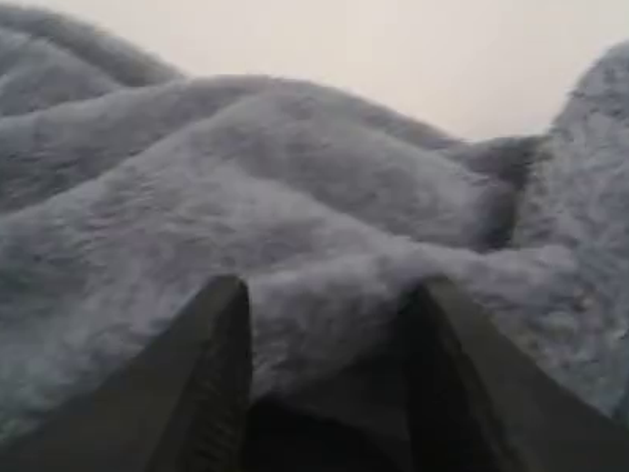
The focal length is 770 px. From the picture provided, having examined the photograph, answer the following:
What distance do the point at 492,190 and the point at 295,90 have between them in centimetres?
4.9

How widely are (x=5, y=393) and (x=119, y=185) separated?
0.043 m

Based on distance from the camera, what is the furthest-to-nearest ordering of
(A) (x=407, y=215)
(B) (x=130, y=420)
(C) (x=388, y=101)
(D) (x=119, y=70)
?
(C) (x=388, y=101) > (D) (x=119, y=70) > (A) (x=407, y=215) > (B) (x=130, y=420)

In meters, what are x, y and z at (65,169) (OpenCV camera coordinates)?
(-0.054, -0.015, 0.170)

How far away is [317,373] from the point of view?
0.129m

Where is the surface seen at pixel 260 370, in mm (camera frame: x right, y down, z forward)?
(-9, 21, 127)

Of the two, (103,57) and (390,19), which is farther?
(390,19)

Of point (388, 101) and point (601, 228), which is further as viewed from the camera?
point (388, 101)

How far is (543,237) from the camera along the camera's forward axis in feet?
0.440

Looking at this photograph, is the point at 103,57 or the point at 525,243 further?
the point at 103,57

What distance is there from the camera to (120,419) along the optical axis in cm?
7.7

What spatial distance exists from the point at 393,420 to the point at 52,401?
2.35 inches

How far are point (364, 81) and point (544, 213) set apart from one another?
0.378 ft

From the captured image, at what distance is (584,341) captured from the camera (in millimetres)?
127

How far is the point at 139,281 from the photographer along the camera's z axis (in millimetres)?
144

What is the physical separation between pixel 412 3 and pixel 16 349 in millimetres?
162

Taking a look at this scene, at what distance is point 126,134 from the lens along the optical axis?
170mm

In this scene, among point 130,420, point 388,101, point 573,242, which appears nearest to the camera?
point 130,420

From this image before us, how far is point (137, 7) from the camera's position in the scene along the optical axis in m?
0.257

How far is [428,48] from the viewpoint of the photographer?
24.1 centimetres

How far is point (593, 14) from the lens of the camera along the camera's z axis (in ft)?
0.789

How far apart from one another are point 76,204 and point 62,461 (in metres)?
0.093

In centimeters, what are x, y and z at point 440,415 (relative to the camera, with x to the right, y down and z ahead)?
(1.6, 2.2, 9.9)
